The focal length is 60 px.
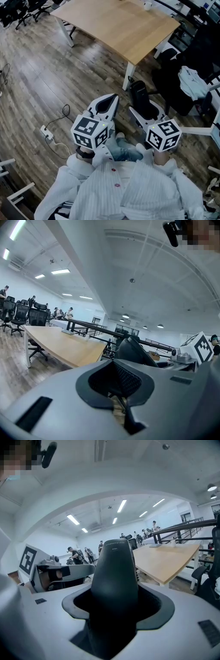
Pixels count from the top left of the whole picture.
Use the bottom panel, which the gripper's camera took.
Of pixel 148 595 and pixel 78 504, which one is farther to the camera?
pixel 78 504

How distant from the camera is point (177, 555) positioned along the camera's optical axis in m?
0.451

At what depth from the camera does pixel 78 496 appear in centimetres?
104.1

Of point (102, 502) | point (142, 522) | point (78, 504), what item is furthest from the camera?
point (142, 522)

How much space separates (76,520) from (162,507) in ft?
20.448

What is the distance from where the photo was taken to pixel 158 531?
117.1 centimetres

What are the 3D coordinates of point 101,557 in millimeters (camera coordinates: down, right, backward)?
(12, -14, -105)

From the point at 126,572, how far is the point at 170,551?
2.879 ft

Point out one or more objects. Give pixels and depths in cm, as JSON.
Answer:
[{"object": "table", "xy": [167, 558], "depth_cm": 50.9}]

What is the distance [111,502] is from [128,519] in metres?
2.663

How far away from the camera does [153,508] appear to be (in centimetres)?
437.3

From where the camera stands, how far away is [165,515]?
11.987ft

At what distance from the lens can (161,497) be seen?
312.0cm

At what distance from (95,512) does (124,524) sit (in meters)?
2.895

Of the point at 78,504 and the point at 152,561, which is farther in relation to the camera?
the point at 78,504

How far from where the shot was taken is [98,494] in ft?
3.669

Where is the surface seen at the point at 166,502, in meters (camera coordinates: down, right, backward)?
(-3.727, 4.233, -3.146)

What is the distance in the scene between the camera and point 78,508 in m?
2.996
